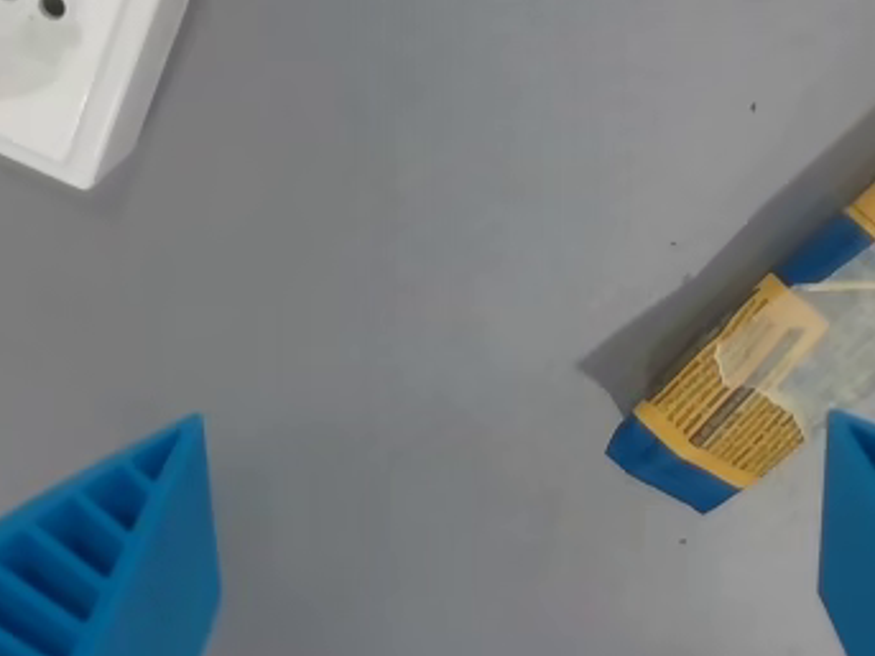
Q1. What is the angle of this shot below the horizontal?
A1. about 69°

